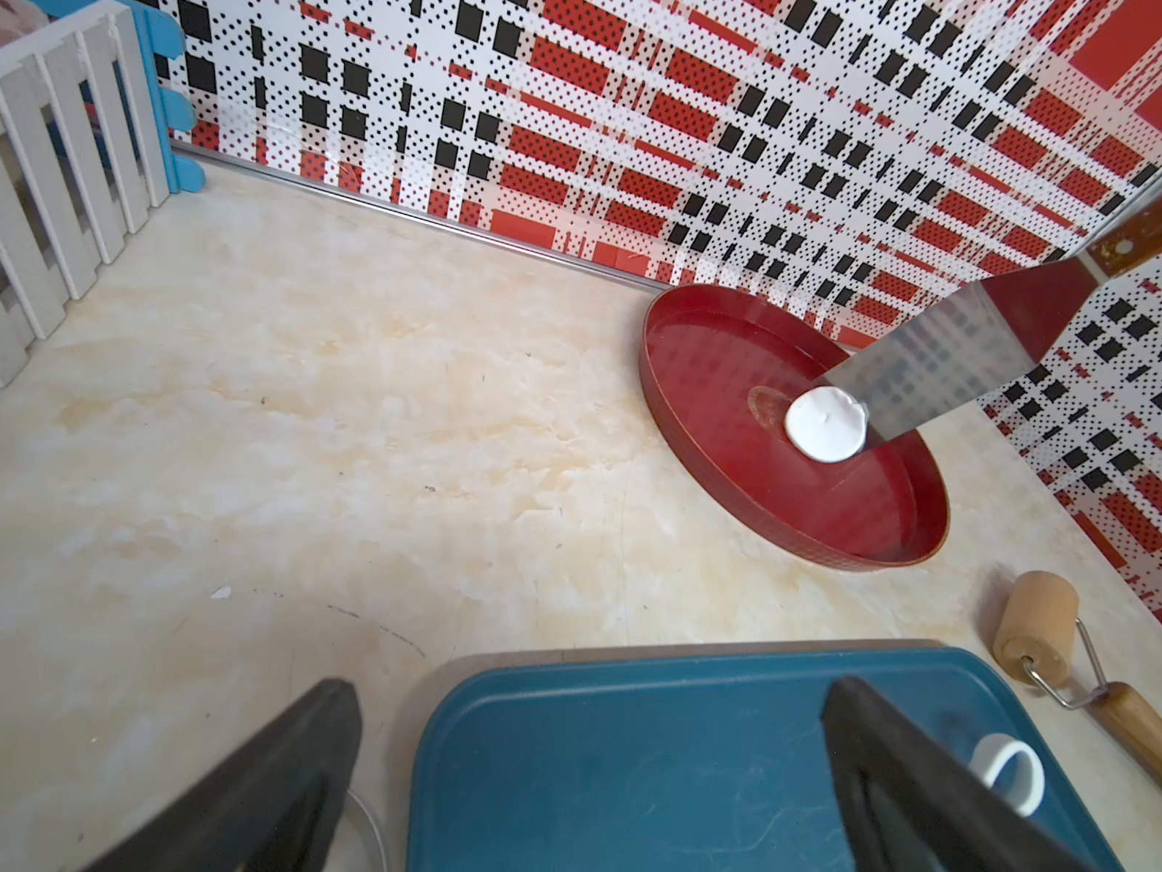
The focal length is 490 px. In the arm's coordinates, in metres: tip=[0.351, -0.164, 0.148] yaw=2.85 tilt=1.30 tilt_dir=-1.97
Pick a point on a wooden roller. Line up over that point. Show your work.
Wooden roller: at (1033, 640)
Where the gripper would land: (452, 836)
Gap right in the picture ~ 0.372 m
Gap up in the picture ~ 0.118 m
Picture right, in the arm's axes = (cos(yaw), sin(yaw)) = (cos(2.85), sin(2.85)) = (-0.958, 0.287)
Picture up, in the arm's axes = (-sin(yaw), cos(yaw)) = (-0.287, -0.958)
Move = gap right * picture right + gap up * picture up = 0.372 * (-0.958, 0.287) + 0.118 * (-0.287, -0.958) = (-0.390, -0.006) m
Goal = tip + move = (0.351, -0.164) + (-0.390, -0.006) = (-0.039, -0.170) m
Distance to move = sqrt((-0.390)**2 + (-0.006)**2) = 0.390 m
Lined up already (within 0.02 m)? 0.390 >= 0.02, so no
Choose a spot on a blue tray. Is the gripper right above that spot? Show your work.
Blue tray: at (643, 765)
Where the gripper would land: (452, 836)
Gap right in the picture ~ 0.078 m
Gap up in the picture ~ 0.028 m
Picture right, in the arm's axes = (cos(yaw), sin(yaw)) = (cos(2.85), sin(2.85)) = (-0.958, 0.287)
Picture up, in the arm's axes = (-sin(yaw), cos(yaw)) = (-0.287, -0.958)
Move = gap right * picture right + gap up * picture up = 0.078 * (-0.958, 0.287) + 0.028 * (-0.287, -0.958) = (-0.083, -0.004) m
Goal = tip + move = (0.351, -0.164) + (-0.083, -0.004) = (0.268, -0.168) m
Distance to move = sqrt((-0.083)**2 + (-0.004)**2) = 0.083 m
Lined up (within 0.02 m)? 0.083 >= 0.02, so no
